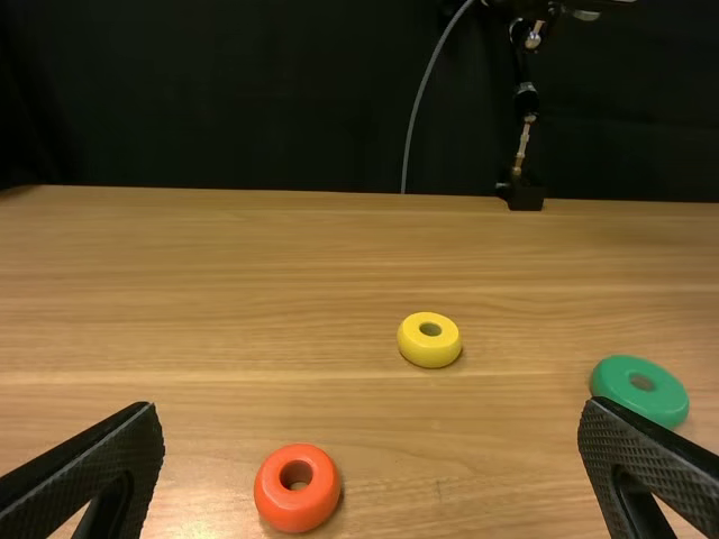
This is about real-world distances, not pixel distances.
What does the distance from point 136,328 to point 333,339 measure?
0.152 metres

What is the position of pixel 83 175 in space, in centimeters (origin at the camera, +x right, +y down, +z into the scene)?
(-43.2, -14.2, 67.2)

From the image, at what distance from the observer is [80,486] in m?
0.062

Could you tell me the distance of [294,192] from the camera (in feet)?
1.959

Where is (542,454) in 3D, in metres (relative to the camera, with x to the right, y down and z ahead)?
(0.107, 0.112, 0.260)

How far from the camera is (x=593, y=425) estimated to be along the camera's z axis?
0.250ft

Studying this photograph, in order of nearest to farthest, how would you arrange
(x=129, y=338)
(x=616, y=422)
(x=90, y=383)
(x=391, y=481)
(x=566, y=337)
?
(x=616, y=422) < (x=391, y=481) < (x=90, y=383) < (x=129, y=338) < (x=566, y=337)

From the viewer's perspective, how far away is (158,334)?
33.4 cm

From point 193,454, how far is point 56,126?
0.609m

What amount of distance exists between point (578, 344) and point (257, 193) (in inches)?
16.76

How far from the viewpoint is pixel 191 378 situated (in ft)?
0.975

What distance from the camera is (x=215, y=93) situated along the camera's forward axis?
2.063ft

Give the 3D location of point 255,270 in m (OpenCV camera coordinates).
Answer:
(-0.103, 0.003, 0.421)

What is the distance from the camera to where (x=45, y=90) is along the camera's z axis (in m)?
0.610

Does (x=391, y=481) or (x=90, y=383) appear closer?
(x=391, y=481)

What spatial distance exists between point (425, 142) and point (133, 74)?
432mm

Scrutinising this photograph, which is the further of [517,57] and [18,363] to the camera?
[517,57]

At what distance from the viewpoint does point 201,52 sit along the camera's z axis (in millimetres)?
600

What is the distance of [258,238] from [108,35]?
375mm

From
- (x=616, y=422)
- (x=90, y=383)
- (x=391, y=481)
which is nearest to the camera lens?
(x=616, y=422)

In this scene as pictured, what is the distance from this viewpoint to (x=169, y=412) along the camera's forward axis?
0.892ft

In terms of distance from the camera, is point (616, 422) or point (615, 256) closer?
point (616, 422)

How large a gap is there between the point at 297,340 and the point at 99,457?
0.893ft
